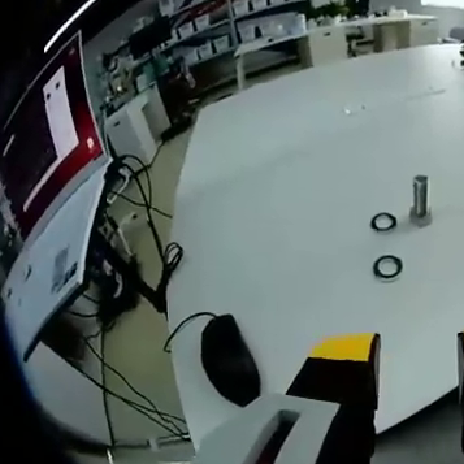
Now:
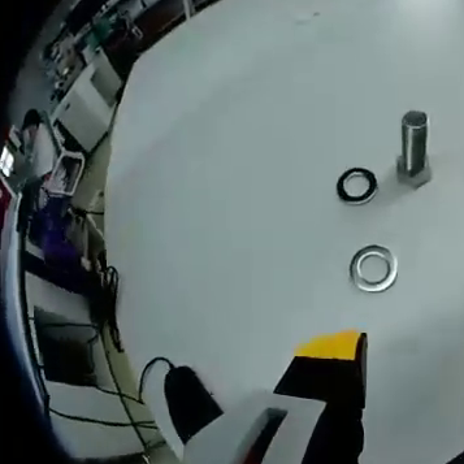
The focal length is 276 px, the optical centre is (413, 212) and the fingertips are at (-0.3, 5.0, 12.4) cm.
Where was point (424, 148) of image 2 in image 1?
[425, 196]
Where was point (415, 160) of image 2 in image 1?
[421, 205]
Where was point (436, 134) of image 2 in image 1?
[436, 193]
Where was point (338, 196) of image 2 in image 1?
[370, 227]
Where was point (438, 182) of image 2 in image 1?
[438, 224]
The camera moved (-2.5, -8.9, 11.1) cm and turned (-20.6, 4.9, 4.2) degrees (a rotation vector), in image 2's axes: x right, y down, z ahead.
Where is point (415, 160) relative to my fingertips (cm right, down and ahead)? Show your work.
Same point in image 1: (421, 205)
Lens distortion: small
Without the rotation = (421, 205) rotated by (20.6, -4.9, -4.2) degrees = (392, 100)
Shift in y = 100 − 160 = -60 px
Pixels from centre = 100 − 212 = -112 px
Depth = (focal length × move down − pixels from centre × move ahead) ÷ shift = (276 × (-8.9) − (-112) × 11.1) ÷ (-60) = (-2456.4 − (-1243.2)) ÷ (-60) = -1213.2 ÷ (-60) = 20.2 cm
Right of the camera = (x − centre x) × depth ÷ focal length = (415 − 413) × 20.2 ÷ 276 = 0.1 cm
Down from the camera = (y − centre y) × depth ÷ focal length = (160 − 212) × 20.2 ÷ 276 = -3.8 cm
From the fingertips = (right, down, depth) − fingertips = (0.1, -3.8, 20.2) − (-0.3, 5.0, 12.4) = (0.4, -8.8, 7.8) cm
Between the fingers? no
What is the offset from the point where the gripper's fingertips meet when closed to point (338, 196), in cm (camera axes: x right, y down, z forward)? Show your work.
Same point in image 1: (370, 227)
Lens distortion: small
Without the rotation = (370, 227) rotated by (20.6, -4.9, -4.2) degrees = (340, 129)
Shift in y = 129 − 196 = -67 px
Pixels from centre = 129 − 212 = -83 px
Depth = (focal length × move down − pixels from centre × move ahead) ÷ shift = (276 × (-8.9) − (-83) × 11.1) ÷ (-67) = (-2456.4 − (-921.3)) ÷ (-67) = -1535.1 ÷ (-67) = 22.9 cm
Right of the camera ≈ -6.4 cm
Down from the camera ≈ -1.3 cm
From the fingertips = (right, down, depth) − fingertips = (-6.4, -1.3, 22.9) − (-0.3, 5.0, 12.4) = (-6.1, -6.3, 10.5) cm
Between the fingers? no
